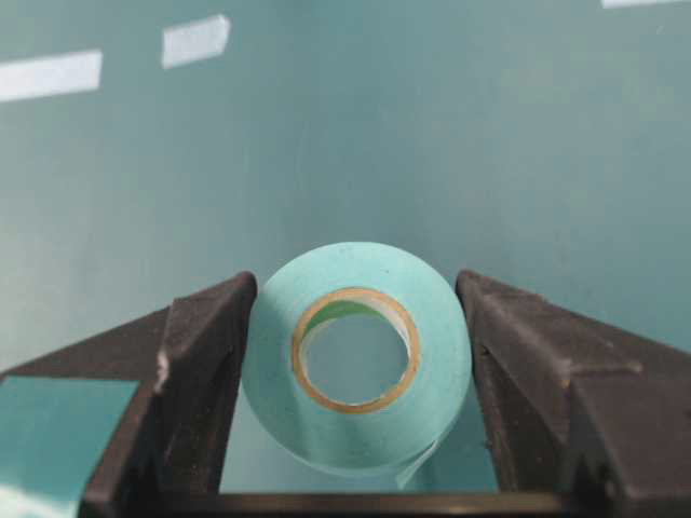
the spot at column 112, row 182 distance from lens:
0.25 m
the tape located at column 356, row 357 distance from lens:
0.22 m
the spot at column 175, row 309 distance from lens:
0.12 m
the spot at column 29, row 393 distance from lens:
0.08 m
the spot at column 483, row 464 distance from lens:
0.20 m
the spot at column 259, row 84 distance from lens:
0.26 m
